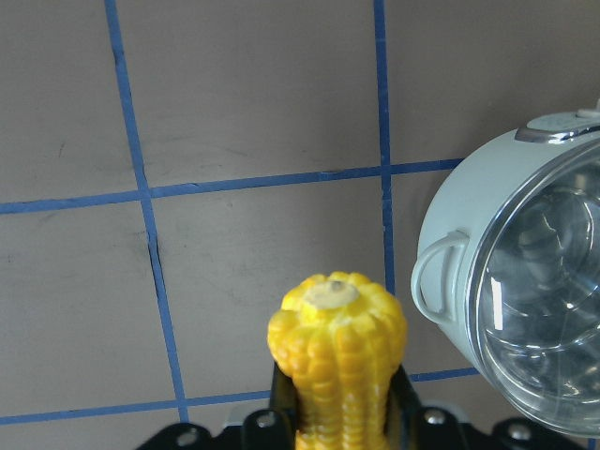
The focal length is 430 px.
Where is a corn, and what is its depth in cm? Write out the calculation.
Location: (336, 337)
Endpoints: (275, 360), (400, 360)
Size in pixels = 400 - 275 = 125 px
Physical size ≈ 3.9 cm
Distance from the camera = focal length · physical size / size in pixels = 430 · 3.9 / 125 = 13.4 cm
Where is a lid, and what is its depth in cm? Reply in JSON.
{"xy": [534, 285], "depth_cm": 41.8}
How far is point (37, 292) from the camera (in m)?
0.446
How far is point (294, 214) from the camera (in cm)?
44.0
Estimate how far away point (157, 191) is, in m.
0.428
